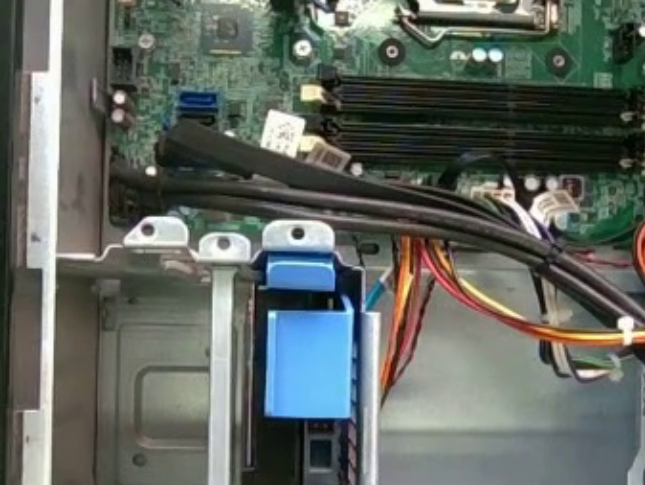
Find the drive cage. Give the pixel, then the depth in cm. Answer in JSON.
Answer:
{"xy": [182, 466], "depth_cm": 32.6}

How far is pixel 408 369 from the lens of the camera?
1.112ft

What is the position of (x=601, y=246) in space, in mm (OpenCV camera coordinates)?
(125, 2, 338)

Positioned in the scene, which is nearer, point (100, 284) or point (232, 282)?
point (232, 282)

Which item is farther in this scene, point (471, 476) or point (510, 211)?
point (471, 476)

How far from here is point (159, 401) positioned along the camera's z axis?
329mm

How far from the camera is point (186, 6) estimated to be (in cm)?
33.1

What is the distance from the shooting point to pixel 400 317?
0.270 metres

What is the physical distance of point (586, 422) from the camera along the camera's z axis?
344 mm

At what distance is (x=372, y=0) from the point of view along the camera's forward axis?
337mm

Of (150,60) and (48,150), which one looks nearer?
(48,150)

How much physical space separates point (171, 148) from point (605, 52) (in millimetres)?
199

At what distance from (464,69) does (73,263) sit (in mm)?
205

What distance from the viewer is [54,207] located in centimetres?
17.3

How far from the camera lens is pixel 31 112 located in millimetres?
174

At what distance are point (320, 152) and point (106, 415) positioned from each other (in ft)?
0.498

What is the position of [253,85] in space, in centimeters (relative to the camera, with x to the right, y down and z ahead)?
(-2.9, -6.7, 33.1)

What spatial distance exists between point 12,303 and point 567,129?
0.831 feet
